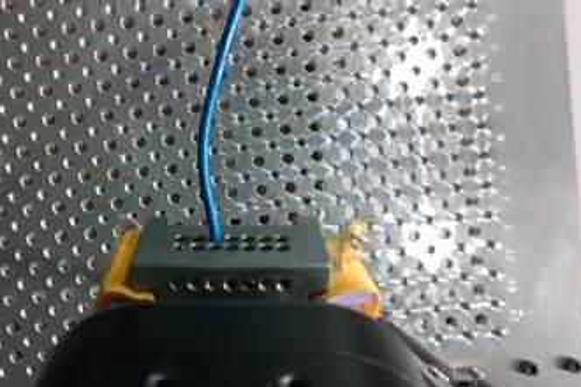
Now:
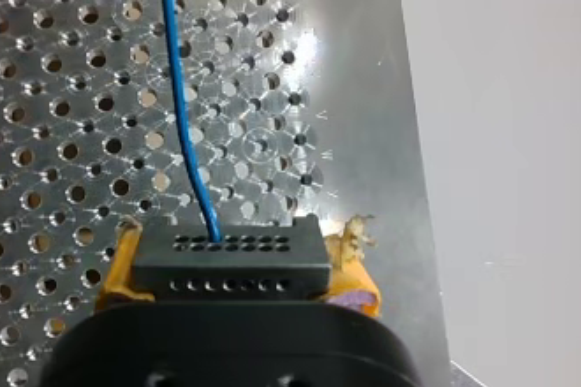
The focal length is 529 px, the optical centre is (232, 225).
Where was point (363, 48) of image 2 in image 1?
[533, 59]
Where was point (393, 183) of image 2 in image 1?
[550, 163]
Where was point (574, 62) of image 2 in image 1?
out of view
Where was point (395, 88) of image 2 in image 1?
[556, 91]
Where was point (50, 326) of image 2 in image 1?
hidden
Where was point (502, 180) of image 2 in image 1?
out of view
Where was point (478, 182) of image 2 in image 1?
out of view
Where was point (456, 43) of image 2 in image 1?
out of view
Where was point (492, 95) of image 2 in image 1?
out of view
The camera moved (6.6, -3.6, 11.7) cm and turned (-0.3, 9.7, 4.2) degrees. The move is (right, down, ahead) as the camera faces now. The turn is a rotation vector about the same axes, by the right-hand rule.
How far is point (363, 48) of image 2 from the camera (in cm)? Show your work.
Match in image 1: (533, 59)
Lens distortion: small
With the camera's turn undone = (533, 59) rotated by (0.3, -9.7, -4.2) degrees = (413, 51)
Parallax in x = 413 - 363 = 50 px
Pixels from centre = 413 - 232 = 181 px
Depth = (focal length * move right - pixels from centre * move ahead) / parallax = (529 * 6.6 - 181 * 11.7) / 50 = (3491.4 - 2117.7) / 50 = 1373.7 / 50 = 27.5 cm
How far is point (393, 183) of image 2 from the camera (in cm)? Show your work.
Match in image 1: (550, 163)
Lens distortion: small
With the camera's turn undone = (550, 163) rotated by (0.3, -9.7, -4.2) degrees = (434, 147)
Parallax in x = 434 - 393 = 41 px
Pixels from centre = 434 - 232 = 202 px
Depth = (focal length * move right - pixels from centre * move ahead) / parallax = (529 * 6.6 - 202 * 11.7) / 41 = (3491.4 - 2363.4) / 41 = 1128 / 41 = 27.5 cm
